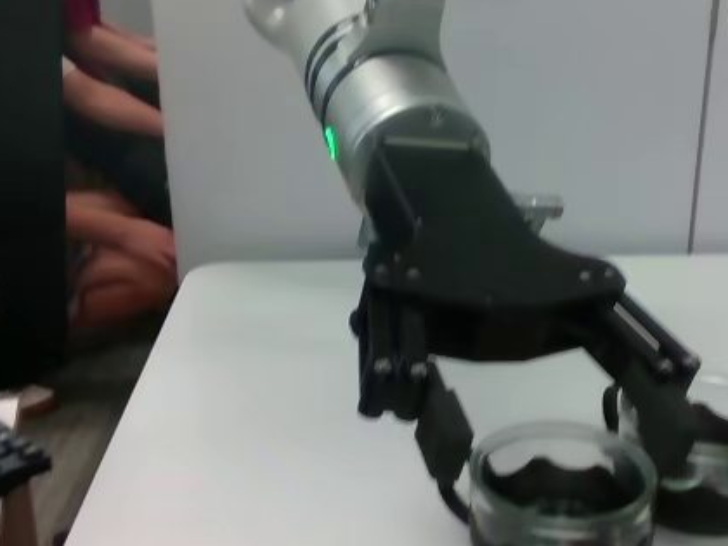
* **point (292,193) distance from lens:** 78 cm
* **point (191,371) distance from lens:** 61 cm
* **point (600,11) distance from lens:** 71 cm
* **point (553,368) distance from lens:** 60 cm
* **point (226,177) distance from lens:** 78 cm
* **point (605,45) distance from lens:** 72 cm
